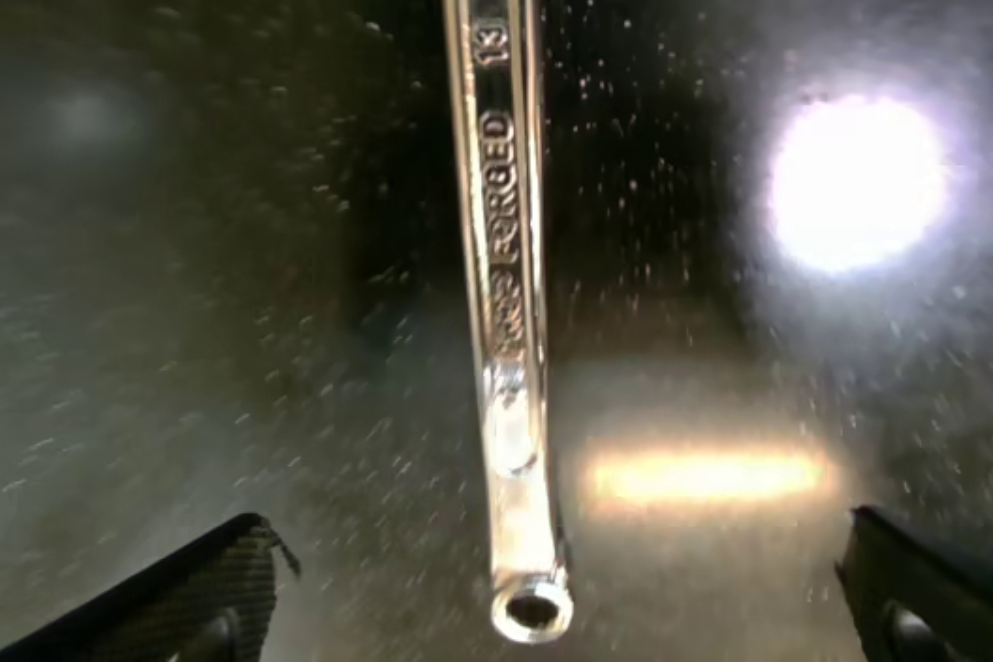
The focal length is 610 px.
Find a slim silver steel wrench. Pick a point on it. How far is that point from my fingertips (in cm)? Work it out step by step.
Where the fingertips would meet: pixel (545, 550), depth ≈ 9.6 cm
Slim silver steel wrench: pixel (506, 324), depth ≈ 10.5 cm
Forward = object depth - fingertip depth = 10.5 - 9.6 = 0.9 cm
Right of the fingertips ≈ -0.7 cm
Down from the fingertips ≈ -3.6 cm
Straight-line distance = √(forward² + right² + down²) = √(0.9² + (-0.7)² + (-3.6)²) = 3.8 cm
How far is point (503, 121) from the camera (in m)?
0.089
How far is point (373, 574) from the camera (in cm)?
13.9
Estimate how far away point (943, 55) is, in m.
0.087
